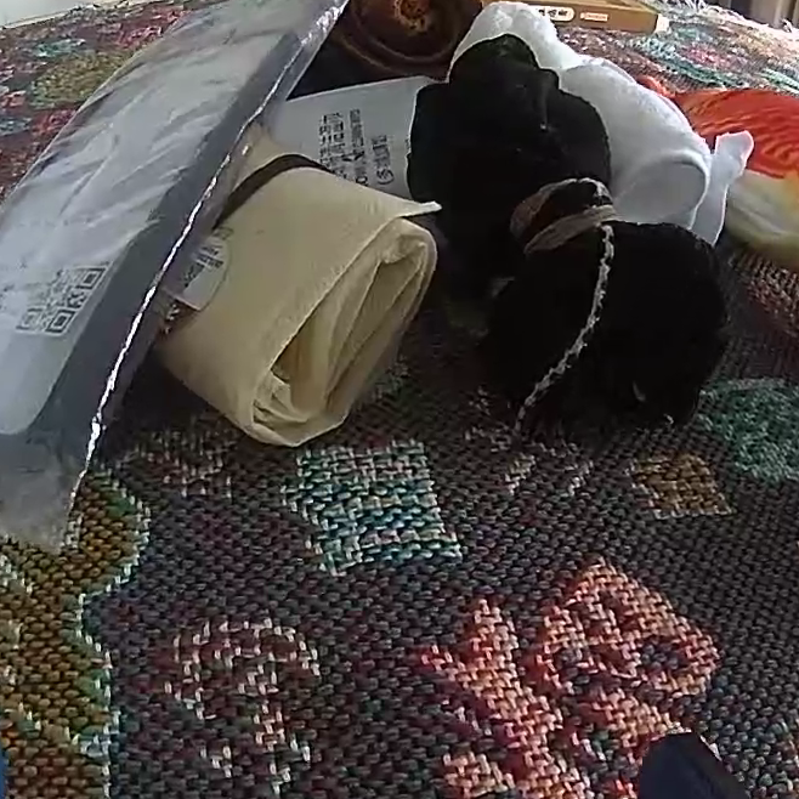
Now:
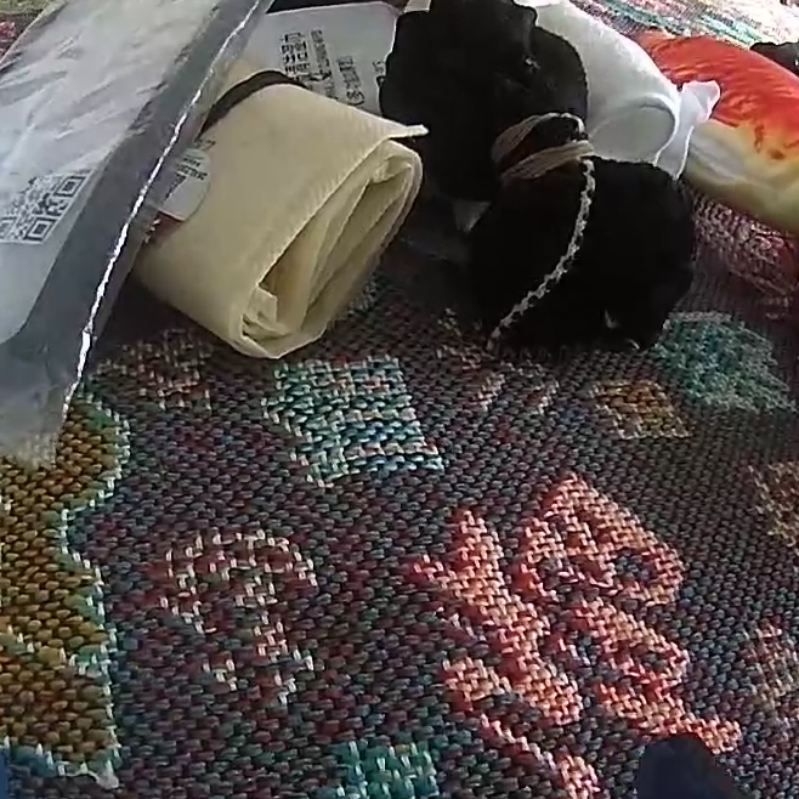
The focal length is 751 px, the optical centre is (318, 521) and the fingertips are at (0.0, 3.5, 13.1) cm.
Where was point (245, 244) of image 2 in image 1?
[256, 331]
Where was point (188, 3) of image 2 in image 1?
[214, 88]
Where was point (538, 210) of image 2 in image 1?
[558, 282]
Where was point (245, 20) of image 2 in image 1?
[264, 104]
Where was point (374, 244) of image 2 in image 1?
[393, 326]
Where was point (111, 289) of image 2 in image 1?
[122, 378]
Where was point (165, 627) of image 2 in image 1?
[167, 711]
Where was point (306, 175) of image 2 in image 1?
[316, 259]
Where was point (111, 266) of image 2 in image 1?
[121, 356]
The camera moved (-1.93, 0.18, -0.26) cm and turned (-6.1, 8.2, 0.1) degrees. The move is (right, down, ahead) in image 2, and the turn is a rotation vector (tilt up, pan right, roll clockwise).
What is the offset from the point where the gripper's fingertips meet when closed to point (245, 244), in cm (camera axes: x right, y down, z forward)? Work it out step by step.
Match in image 1: (256, 331)
Lens distortion: small
Without the rotation = (256, 331) rotated by (6.1, -8.2, -0.1) degrees = (141, 238)
Shift in x = 141 - 245 = -104 px
Pixels from centre = 141 - 318 = -177 px
Depth = (focal length · move right - pixels from centre · move ahead) / shift = (751 · (-1.93) - (-177) · (-0.26)) / (-104) = (-1449.43 - 46.02) / (-104) = -1495.45 / (-104) = 14.4 cm
Right of the camera ≈ -1.5 cm
Down from the camera ≈ -5.6 cm
Offset = (right, down, depth) - fingertips = (-1.5, -5.6, 14.4) - (0.0, 3.5, 13.1) = (-1.5, -9.1, 1.3) cm
Between the fingers? no
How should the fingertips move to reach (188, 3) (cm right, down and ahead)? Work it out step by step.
Match in image 1: (214, 88)
Lens distortion: too large to triangulate
Depth by eye ≈ 17.0 cm
Right of the camera ≈ -3.6 cm
Down from the camera ≈ -14.4 cm
Offset = (right, down, depth) - fingertips = (-3.6, -14.4, 17.0) - (0.0, 3.5, 13.1) = (-3.6, -17.9, 3.9) cm
Between the fingers? no
